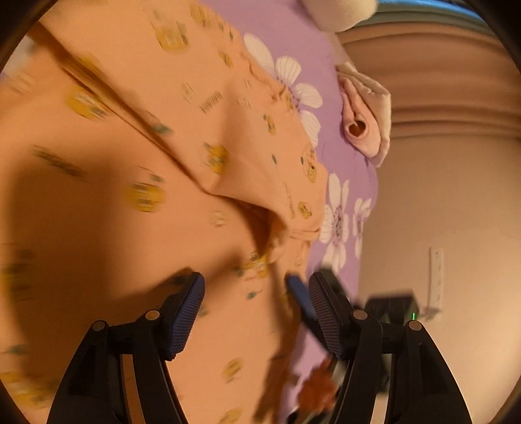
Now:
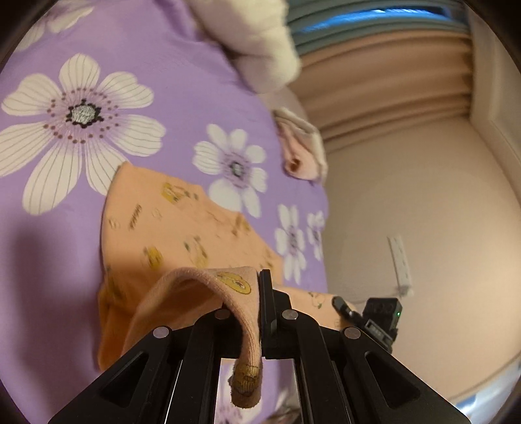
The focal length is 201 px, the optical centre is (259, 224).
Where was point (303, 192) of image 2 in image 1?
[358, 168]
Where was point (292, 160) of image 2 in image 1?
[354, 121]
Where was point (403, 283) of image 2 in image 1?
[433, 305]
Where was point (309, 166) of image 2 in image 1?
[373, 136]
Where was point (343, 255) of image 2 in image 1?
[378, 256]
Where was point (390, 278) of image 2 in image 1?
[422, 296]
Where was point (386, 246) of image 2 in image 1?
[425, 258]
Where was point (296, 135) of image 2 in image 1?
[361, 94]
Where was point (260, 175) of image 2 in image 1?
[313, 125]
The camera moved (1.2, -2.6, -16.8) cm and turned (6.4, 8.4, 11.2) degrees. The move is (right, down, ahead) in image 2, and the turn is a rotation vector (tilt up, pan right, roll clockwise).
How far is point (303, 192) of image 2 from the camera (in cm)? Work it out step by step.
In image 1: (358, 168)
Lens distortion: too large to triangulate
Depth ~ 73.8 cm
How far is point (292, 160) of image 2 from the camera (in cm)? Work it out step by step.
In image 1: (354, 121)
Lens distortion: too large to triangulate
Depth ~ 61.0 cm
